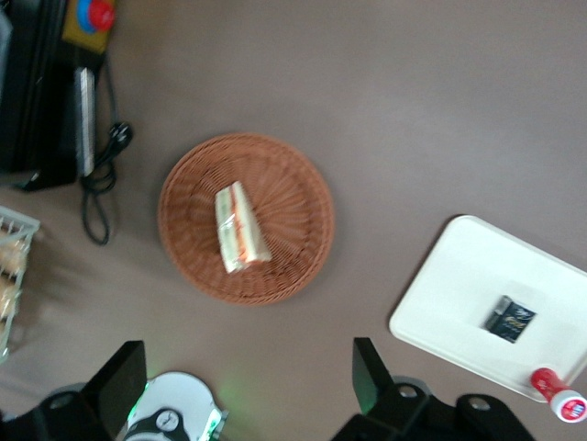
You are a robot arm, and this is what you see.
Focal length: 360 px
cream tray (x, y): (459, 286)
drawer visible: no
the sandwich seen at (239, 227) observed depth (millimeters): 557
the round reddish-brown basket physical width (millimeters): 295
